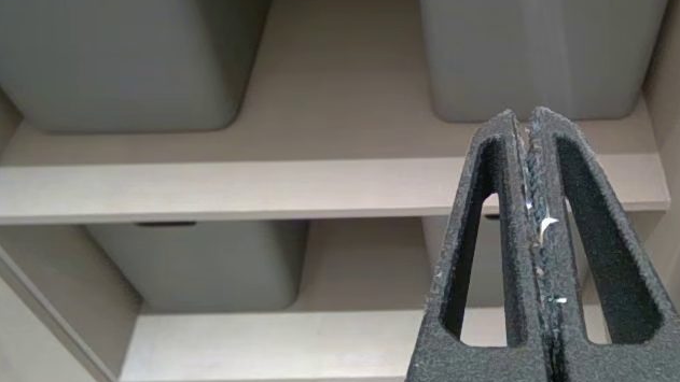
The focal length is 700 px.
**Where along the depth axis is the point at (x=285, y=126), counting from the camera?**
0.810 metres.

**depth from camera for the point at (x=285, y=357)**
1.081 metres.

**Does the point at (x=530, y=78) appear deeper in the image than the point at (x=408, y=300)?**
No.

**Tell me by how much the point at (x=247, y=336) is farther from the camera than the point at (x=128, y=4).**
0.443 metres.

